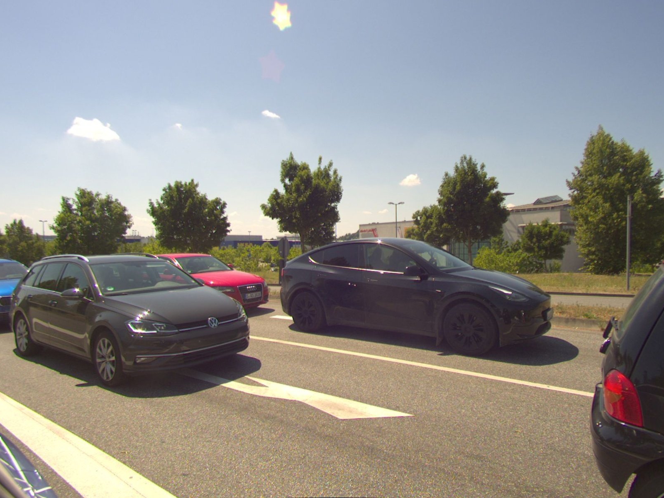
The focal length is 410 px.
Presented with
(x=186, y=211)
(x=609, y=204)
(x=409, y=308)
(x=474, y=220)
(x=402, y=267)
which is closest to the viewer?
(x=409, y=308)

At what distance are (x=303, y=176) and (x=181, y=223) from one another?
15.8 m

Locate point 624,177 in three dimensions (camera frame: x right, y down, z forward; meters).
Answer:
(15.86, -3.78, 22.22)

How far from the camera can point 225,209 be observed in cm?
3972

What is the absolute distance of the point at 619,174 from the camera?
2199cm

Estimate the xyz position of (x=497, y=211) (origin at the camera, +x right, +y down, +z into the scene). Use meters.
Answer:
(11.54, -2.51, 28.69)

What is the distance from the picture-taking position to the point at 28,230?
5802cm

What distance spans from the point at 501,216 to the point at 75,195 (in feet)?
129

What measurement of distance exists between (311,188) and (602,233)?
18.3 metres

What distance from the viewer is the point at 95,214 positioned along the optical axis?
1593 inches

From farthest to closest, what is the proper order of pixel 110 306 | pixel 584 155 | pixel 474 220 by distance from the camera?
pixel 474 220 > pixel 584 155 > pixel 110 306

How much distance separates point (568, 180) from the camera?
25295 mm

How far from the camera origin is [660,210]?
2205cm

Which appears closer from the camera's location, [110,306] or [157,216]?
[110,306]

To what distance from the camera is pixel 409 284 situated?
19.9 ft

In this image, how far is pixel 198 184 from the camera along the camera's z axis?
39.9 meters

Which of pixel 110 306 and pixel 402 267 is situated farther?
pixel 402 267

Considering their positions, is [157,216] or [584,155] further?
[157,216]

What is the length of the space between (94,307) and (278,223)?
26226mm

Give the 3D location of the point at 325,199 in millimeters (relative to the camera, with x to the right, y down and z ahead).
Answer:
(-463, -3245, 27809)

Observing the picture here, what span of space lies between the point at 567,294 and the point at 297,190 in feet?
60.3

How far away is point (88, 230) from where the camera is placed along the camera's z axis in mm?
40902

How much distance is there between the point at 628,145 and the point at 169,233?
34799mm
